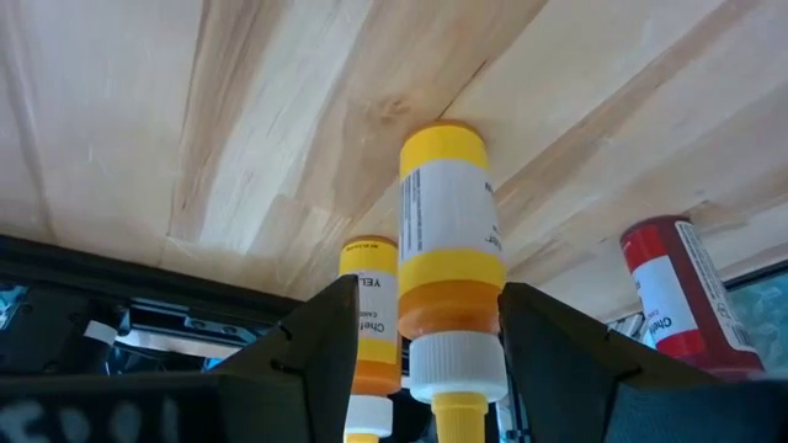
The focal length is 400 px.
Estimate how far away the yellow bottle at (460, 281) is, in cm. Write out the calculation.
Physical size ≈ 3.2 cm
Edges: (399, 283), (503, 281)
Apparent size = √((503 − 399)² + (283 − 281)²) = 104 px
Distance from the camera = focal length × physical size ÷ apparent size = 400 × 3.2 ÷ 104 = 12.3 cm
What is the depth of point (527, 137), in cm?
15.7
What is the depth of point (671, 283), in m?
0.181
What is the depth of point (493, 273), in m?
0.120
